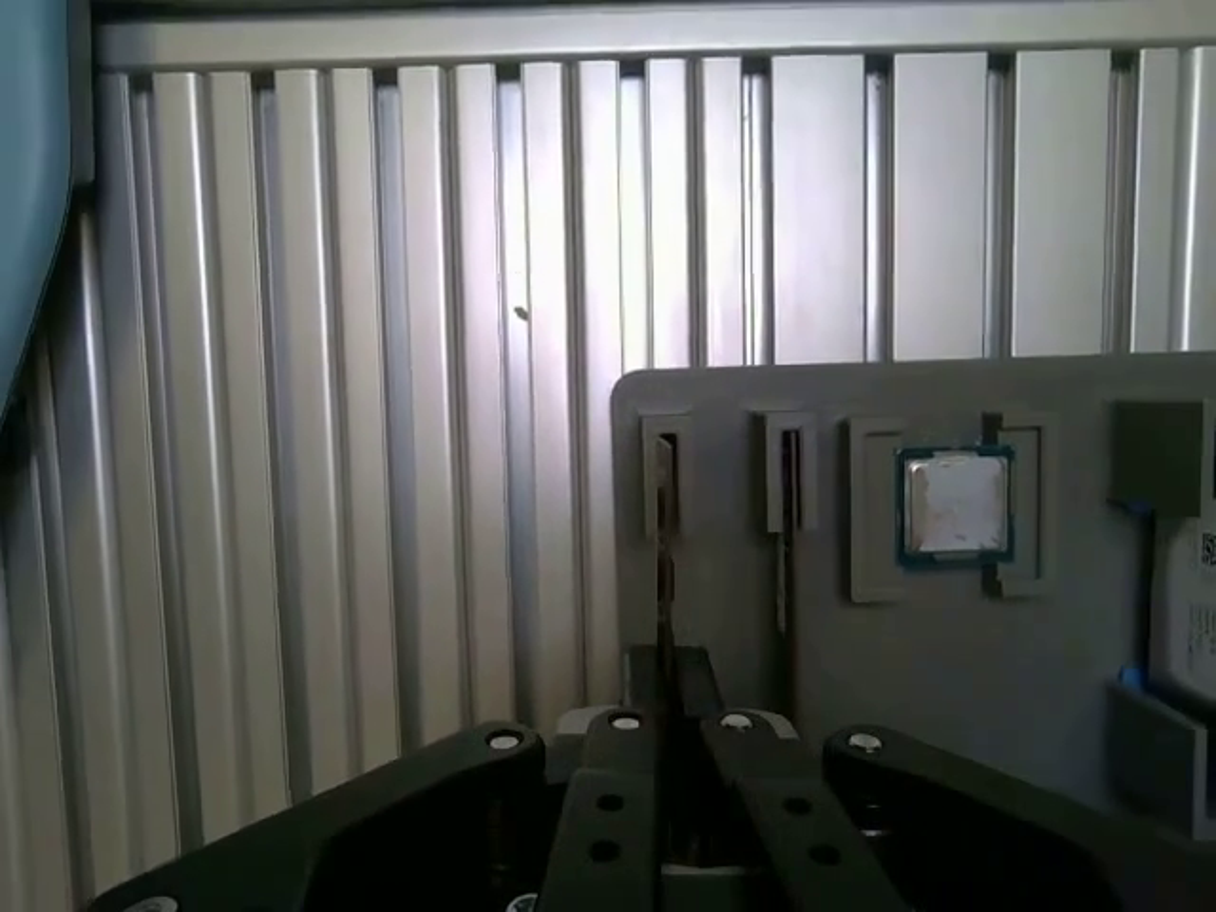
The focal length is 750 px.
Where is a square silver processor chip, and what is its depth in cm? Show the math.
Position in the image: (956, 489)
Edges: (903, 504), (1007, 504)
Size in the image = 1007 − 903 = 104 px
Physical size ≈ 3.2 cm
Depth = focal length × physical size ÷ size in the image = 750 × 3.2 ÷ 104 = 23.1 cm
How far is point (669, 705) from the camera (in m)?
0.140
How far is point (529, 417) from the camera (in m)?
0.248
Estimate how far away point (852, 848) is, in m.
0.079
